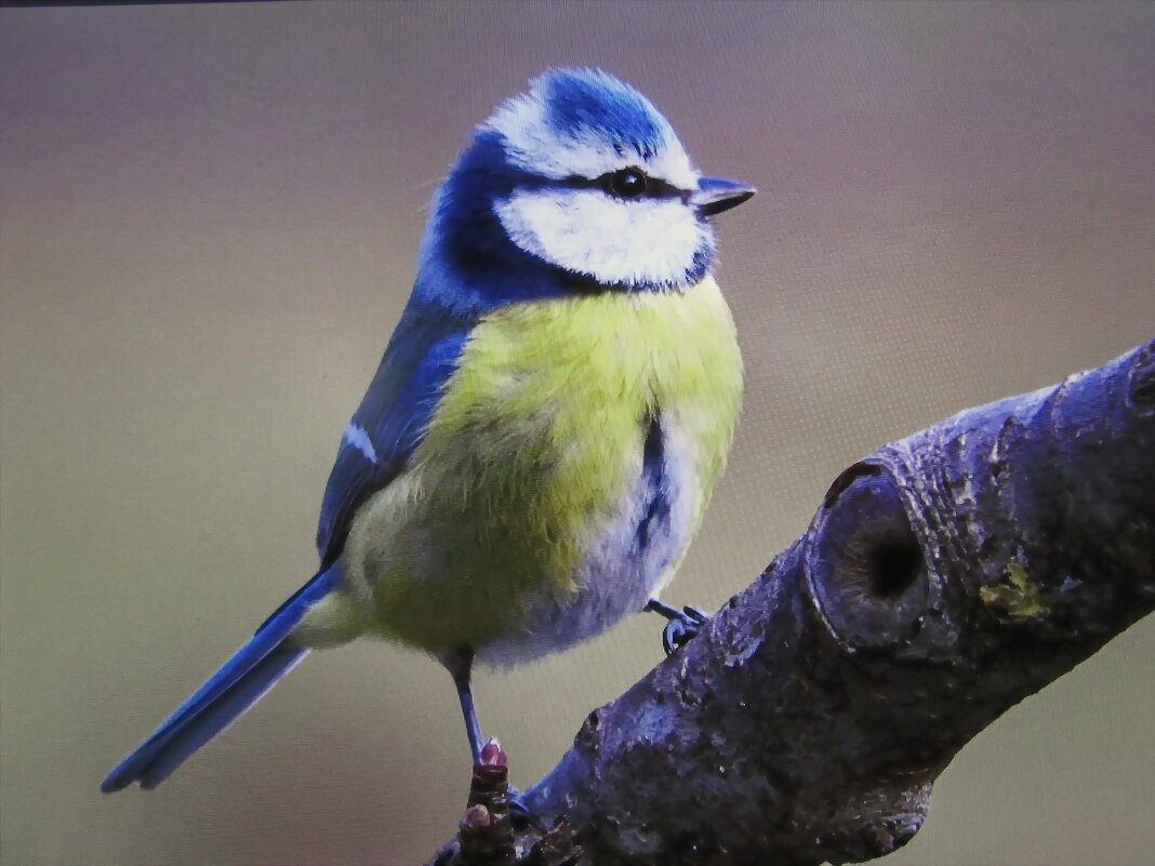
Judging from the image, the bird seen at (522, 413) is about 103 mm long.
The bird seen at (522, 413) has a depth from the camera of 187 mm.
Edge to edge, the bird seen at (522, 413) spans 44 mm.
